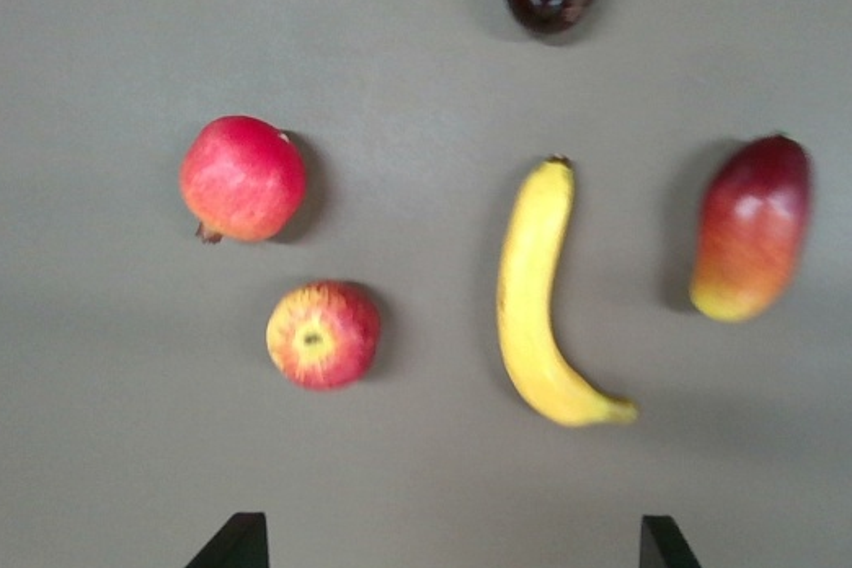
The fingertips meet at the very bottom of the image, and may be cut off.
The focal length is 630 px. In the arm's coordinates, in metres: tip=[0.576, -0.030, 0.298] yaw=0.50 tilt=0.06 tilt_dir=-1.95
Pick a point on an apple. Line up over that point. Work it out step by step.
Apple: at (323, 333)
Where the gripper would land: (499, 342)
Error right in the image ≈ -0.110 m
Error up in the image ≈ 0.018 m
Image right, in the arm's axes = (cos(yaw), sin(yaw)) = (cos(0.50), sin(0.50)) = (0.878, 0.479)
Image up, in the arm's axes = (-sin(yaw), cos(yaw)) = (-0.479, 0.878)
Move = error right × image right + error up × image up = -0.110 × (0.878, 0.479) + 0.018 × (-0.479, 0.878) = (-0.105, -0.037) m
Goal = tip + move = (0.576, -0.030) + (-0.105, -0.037) = (0.471, -0.067) m
Length of the move = √((-0.105)² + (-0.037)²) = 0.111 m
Lined up before moving (within 0.02 m)? 0.111 ≥ 0.02, so no
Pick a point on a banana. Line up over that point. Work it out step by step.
Banana: at (541, 304)
Where the gripper would land: (499, 342)
Error right in the image ≈ 0.030 m
Error up in the image ≈ 0.032 m
Image right, in the arm's axes = (cos(yaw), sin(yaw)) = (cos(0.50), sin(0.50)) = (0.878, 0.479)
Image up, in the arm's axes = (-sin(yaw), cos(yaw)) = (-0.479, 0.878)
Move = error right × image right + error up × image up = 0.030 × (0.878, 0.479) + 0.032 × (-0.479, 0.878) = (0.011, 0.042) m
Goal = tip + move = (0.576, -0.030) + (0.011, 0.042) = (0.587, 0.012) m
Length of the move = √(0.011² + 0.042²) = 0.043 m
Lined up before moving (within 0.02 m)? 0.043 ≥ 0.02, so no
